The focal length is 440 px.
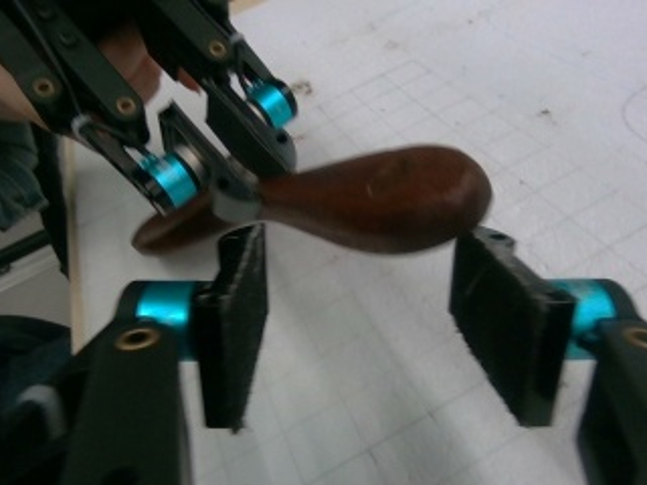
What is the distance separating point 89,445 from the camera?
0.165 feet

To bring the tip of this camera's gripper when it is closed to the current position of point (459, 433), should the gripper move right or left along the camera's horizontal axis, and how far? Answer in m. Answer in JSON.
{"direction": "right", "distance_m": 0.038}

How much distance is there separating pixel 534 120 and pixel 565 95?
24 millimetres

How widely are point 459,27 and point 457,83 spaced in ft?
0.227

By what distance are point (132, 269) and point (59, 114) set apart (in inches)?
4.76

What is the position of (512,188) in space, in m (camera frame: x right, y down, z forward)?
(0.087, -0.025, 0.203)

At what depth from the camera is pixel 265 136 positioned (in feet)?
0.462

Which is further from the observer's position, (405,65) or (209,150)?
(405,65)

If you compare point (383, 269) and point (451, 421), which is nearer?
point (451, 421)

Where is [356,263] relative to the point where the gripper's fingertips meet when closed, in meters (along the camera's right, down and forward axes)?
(0.008, 0.001, 0.086)

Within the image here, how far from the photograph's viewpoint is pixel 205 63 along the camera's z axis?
0.145 m

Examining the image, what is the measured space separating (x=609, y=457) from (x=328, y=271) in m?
0.142

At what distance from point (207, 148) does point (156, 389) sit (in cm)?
9.1

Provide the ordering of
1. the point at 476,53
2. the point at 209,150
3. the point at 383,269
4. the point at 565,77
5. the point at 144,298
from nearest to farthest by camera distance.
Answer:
the point at 144,298, the point at 209,150, the point at 383,269, the point at 565,77, the point at 476,53

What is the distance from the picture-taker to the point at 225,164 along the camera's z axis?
0.444 feet

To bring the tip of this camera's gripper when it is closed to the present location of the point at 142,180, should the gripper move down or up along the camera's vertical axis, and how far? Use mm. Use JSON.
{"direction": "up", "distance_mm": 27}

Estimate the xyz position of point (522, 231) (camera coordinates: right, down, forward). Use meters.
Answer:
(0.084, -0.005, 0.187)

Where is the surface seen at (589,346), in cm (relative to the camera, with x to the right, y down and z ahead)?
(4.5, 1.8, 7.5)

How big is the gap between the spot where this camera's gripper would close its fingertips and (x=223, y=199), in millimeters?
48

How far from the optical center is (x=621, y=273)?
0.164 meters

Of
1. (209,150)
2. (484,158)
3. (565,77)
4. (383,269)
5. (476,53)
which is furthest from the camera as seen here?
(476,53)

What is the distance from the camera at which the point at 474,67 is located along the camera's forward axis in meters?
0.270

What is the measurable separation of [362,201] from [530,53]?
0.238 m

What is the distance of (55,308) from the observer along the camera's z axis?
1205 millimetres

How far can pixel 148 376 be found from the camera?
61 millimetres

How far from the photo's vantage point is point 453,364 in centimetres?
15.9

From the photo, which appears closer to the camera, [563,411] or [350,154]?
[563,411]
